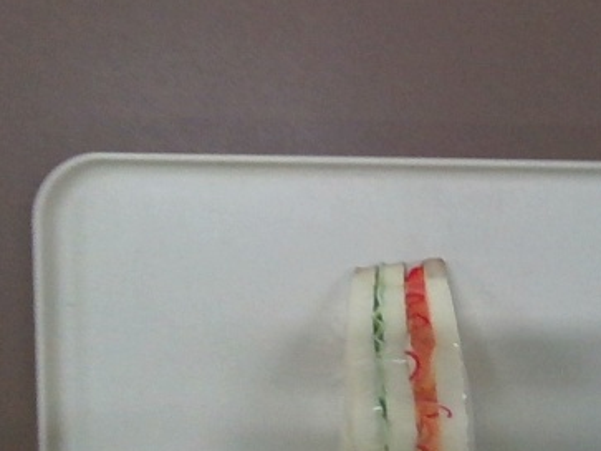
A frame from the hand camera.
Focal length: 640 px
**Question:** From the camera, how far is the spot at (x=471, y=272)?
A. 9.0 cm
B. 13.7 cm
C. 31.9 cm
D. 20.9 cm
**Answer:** C. 31.9 cm

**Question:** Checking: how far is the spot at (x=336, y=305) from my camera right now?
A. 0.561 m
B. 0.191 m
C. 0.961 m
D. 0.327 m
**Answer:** D. 0.327 m

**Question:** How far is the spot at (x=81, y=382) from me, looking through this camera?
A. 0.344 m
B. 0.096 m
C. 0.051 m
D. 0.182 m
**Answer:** A. 0.344 m

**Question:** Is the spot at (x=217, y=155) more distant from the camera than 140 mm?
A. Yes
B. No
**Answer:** A. Yes

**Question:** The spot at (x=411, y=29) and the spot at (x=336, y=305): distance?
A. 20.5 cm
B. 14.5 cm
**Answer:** B. 14.5 cm

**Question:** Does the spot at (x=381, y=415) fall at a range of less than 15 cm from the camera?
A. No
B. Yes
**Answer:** A. No

